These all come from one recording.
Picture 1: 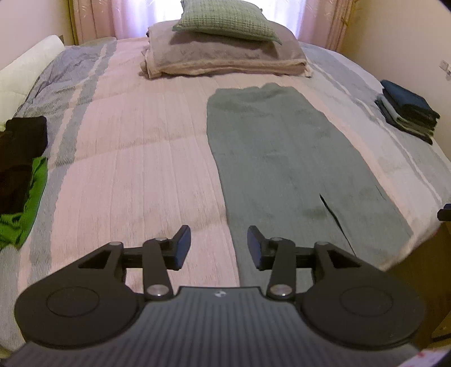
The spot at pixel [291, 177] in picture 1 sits 17.6 inches from the camera.
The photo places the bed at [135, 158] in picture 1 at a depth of 17.5 inches.
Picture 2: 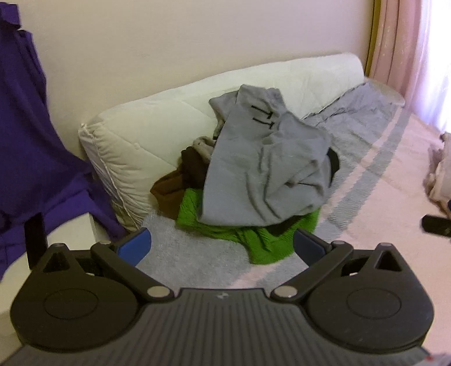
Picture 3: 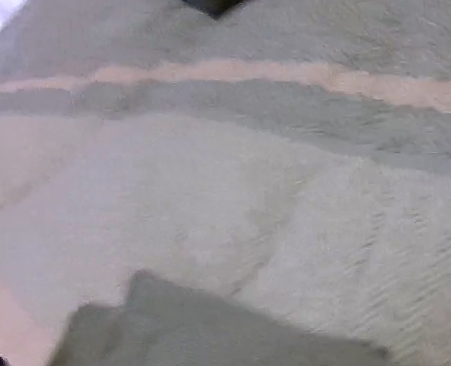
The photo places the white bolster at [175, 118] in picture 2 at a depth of 20.9 inches.
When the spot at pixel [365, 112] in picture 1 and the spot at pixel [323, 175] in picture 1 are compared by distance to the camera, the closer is the spot at pixel [323, 175] in picture 1.
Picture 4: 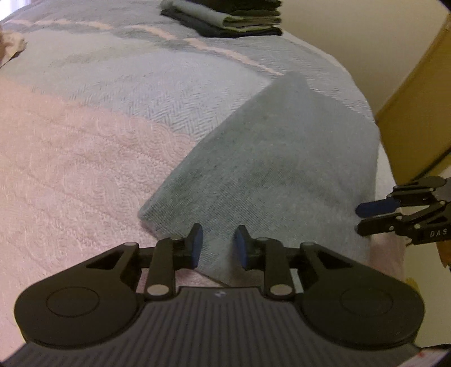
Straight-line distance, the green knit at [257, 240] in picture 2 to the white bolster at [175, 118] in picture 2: 14.3 inches.
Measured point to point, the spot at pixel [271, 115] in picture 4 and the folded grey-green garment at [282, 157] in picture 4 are 2.8 inches apart.
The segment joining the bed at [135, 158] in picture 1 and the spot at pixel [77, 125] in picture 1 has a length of 11.0 inches.
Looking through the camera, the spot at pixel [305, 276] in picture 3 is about 11.5 inches away.
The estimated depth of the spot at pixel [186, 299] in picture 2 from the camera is 2.4 inches.
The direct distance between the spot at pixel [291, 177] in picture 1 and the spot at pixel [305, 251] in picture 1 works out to 14.6 inches.
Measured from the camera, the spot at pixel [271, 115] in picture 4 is 9.7 inches away.
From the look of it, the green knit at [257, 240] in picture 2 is 19.1 inches from the camera.
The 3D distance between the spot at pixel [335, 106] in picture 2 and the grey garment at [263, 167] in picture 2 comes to 29.0 inches.
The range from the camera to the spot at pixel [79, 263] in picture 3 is 17.3 inches.
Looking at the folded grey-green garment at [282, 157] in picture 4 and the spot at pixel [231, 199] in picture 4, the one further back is the folded grey-green garment at [282, 157] in picture 4.
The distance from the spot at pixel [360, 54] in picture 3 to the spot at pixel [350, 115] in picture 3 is 2.7 inches.
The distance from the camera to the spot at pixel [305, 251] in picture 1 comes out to 3.7 inches.
